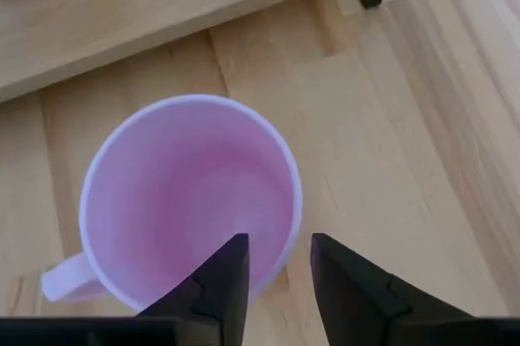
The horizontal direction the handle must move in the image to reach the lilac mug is right.
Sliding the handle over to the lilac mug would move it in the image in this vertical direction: up.
